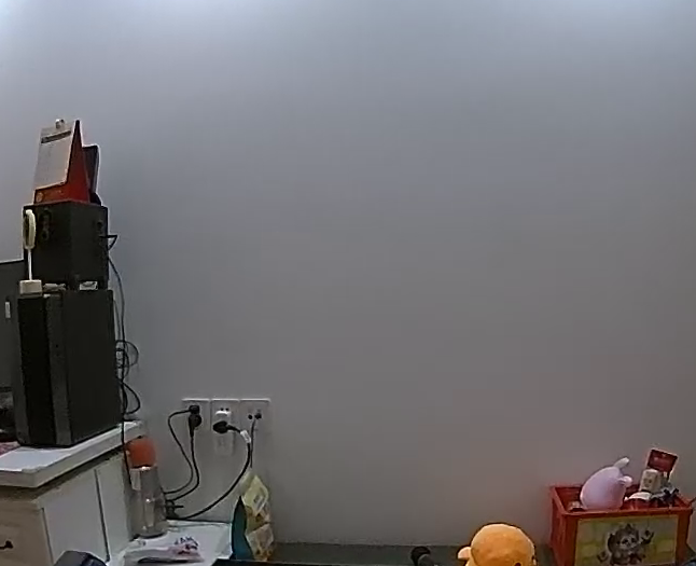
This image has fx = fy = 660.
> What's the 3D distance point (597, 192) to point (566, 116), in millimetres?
208
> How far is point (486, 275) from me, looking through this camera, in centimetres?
161.0
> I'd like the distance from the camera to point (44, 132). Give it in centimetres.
156.6
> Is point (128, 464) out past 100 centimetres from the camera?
yes
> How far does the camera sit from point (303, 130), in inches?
66.4
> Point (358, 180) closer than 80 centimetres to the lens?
no
